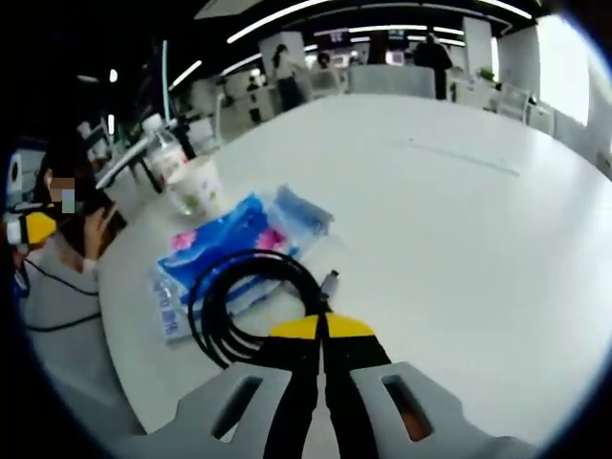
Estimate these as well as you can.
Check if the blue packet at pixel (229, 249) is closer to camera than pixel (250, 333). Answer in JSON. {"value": false}
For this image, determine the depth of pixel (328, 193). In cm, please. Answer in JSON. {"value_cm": 25.8}
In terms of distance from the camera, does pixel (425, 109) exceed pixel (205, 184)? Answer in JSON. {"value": true}
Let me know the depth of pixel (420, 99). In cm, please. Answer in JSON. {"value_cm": 64.4}
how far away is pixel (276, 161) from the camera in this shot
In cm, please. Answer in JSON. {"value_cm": 36.6}
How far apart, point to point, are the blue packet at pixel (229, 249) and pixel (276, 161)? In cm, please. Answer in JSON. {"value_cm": 23.4}
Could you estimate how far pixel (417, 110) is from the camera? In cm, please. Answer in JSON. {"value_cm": 50.8}
